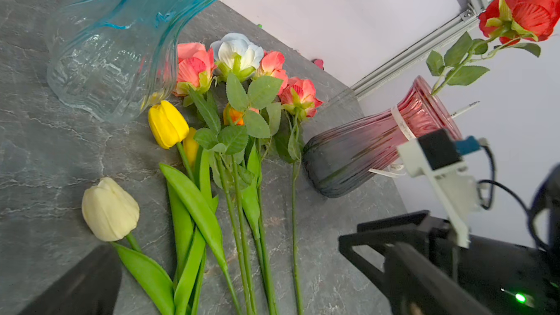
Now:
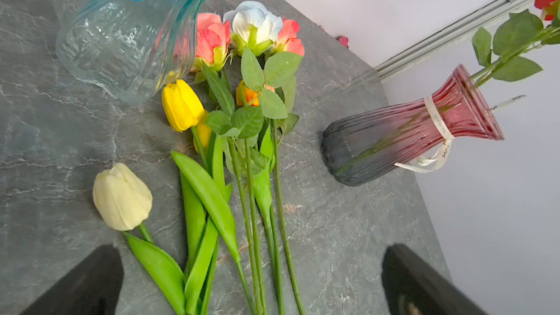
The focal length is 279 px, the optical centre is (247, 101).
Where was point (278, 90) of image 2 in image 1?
[262, 111]
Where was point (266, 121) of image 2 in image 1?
[252, 140]
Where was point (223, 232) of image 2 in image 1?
[210, 242]
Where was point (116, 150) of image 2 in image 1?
[103, 169]
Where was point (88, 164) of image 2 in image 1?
[77, 183]
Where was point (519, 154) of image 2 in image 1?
[487, 158]
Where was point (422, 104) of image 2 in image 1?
[389, 113]
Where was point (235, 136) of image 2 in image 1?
[222, 151]
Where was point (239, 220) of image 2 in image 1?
[226, 233]
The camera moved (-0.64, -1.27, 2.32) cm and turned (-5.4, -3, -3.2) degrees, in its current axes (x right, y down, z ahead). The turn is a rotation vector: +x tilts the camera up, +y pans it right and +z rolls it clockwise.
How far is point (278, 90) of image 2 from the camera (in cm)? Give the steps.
In image 1: (262, 111)
Lens distortion: small
Corrected for the turn = (262, 111) rotated by (5.4, 3, 3.2) degrees = (277, 86)
Shift in y = 86 − 90 = -4 px, too small to triangulate
Depth by eye ≈ 38.1 cm
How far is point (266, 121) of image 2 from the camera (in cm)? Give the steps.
In image 1: (252, 140)
Lens distortion: small
Corrected for the turn = (252, 140) rotated by (5.4, 3, 3.2) degrees = (265, 114)
Shift in y = 114 − 121 = -7 px, too small to triangulate
Depth by eye ≈ 34.8 cm
